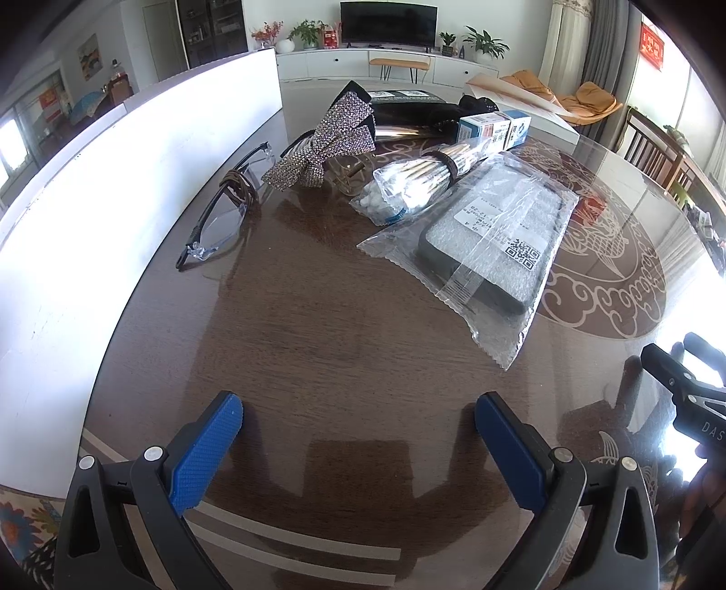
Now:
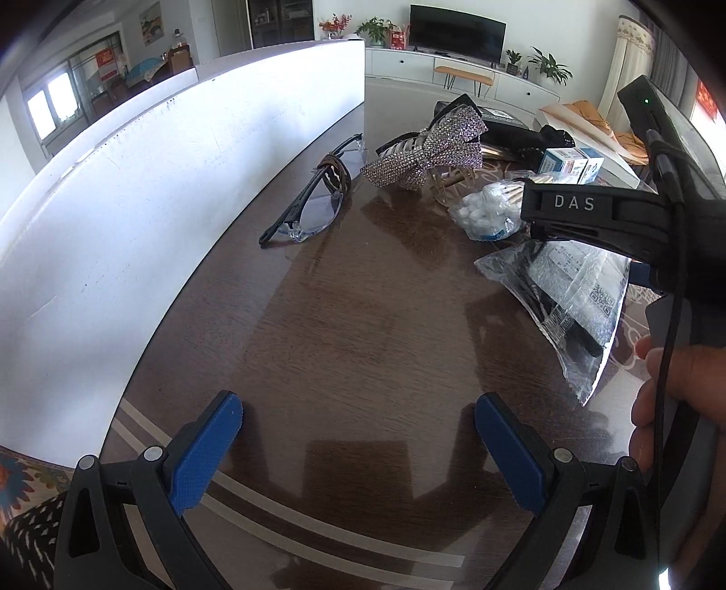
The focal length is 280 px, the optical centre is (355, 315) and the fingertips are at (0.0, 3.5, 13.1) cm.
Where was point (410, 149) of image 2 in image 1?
[302, 148]
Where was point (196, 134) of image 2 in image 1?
[111, 176]
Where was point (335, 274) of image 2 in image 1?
[241, 283]
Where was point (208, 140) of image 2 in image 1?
[123, 179]
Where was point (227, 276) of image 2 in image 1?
[152, 302]
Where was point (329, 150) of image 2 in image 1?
[233, 165]
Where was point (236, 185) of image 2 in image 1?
[153, 217]
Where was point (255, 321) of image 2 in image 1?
[175, 339]
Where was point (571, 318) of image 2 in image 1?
[480, 277]
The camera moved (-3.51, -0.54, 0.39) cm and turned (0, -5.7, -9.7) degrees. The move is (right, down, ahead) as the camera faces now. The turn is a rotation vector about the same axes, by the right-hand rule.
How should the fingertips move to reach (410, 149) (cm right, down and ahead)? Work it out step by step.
Match in image 1: (302, 148)
Lens distortion: too large to triangulate
Estimated depth ≈ 15.3 cm
Right of the camera ≈ 3.5 cm
Down from the camera ≈ -10.5 cm
From the fingertips = (right, down, depth) - fingertips = (3.5, -10.5, 15.3) - (0.0, 3.5, 13.1) = (3.5, -14.0, 2.2) cm
If I closed now, would that point be between the fingertips? no
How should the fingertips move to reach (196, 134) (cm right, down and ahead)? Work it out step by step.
Match in image 1: (111, 176)
Lens distortion: too large to triangulate
Estimated depth ≈ 11.1 cm
Right of the camera ≈ -8.7 cm
Down from the camera ≈ -9.9 cm
From the fingertips = (right, down, depth) - fingertips = (-8.7, -9.9, 11.1) - (0.0, 3.5, 13.1) = (-8.7, -13.4, -2.0) cm
If I closed now, would that point be between the fingertips? no
